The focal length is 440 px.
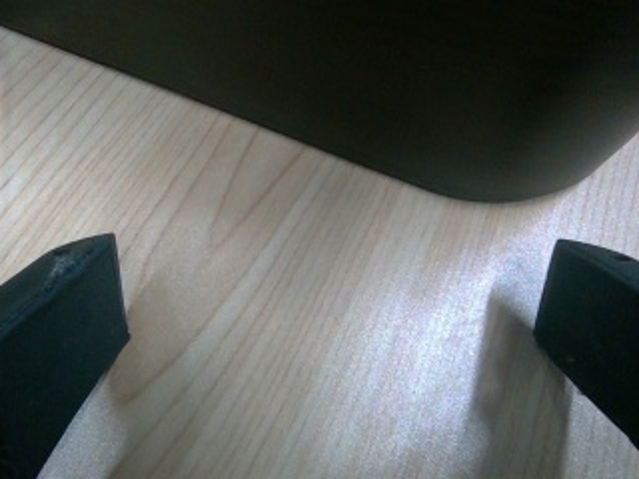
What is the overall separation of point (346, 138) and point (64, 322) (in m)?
0.073

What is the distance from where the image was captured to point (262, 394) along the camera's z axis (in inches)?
3.52

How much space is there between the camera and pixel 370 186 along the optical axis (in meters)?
0.113

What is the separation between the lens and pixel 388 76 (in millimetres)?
86

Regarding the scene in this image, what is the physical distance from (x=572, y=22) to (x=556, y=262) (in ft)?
0.131

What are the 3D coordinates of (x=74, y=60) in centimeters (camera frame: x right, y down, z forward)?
(-7.3, -5.4, 12.4)

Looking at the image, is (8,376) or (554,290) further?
(554,290)

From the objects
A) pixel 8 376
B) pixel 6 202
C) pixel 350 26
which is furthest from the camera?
pixel 6 202

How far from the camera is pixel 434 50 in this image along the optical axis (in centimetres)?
7.7

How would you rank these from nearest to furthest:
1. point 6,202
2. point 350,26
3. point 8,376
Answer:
point 8,376, point 350,26, point 6,202

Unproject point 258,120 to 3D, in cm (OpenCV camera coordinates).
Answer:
(-1.6, -3.2, 11.6)

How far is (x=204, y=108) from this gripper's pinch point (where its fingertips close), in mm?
56

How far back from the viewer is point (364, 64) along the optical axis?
0.086m

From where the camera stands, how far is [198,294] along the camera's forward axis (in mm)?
97

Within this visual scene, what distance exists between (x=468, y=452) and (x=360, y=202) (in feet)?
0.195

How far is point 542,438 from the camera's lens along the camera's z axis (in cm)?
9.0

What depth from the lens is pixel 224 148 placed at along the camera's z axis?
0.115m

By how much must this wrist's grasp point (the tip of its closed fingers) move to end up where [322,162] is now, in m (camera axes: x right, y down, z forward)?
(-0.001, -0.028, 0.001)

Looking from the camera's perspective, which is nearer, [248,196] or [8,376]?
[8,376]

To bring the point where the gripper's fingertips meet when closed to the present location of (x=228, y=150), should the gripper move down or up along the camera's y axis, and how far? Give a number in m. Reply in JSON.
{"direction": "up", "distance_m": 0.031}

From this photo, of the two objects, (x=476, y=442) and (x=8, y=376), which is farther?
(x=476, y=442)

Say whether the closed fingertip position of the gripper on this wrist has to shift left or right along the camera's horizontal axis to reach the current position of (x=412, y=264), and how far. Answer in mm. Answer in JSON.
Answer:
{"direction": "right", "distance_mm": 20}

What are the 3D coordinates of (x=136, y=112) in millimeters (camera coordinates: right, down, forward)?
(-51, -36, 118)

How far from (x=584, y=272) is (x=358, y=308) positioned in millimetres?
44

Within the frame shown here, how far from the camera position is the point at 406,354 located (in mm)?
95

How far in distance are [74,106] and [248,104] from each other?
0.051 m

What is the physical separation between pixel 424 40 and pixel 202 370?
0.253 feet
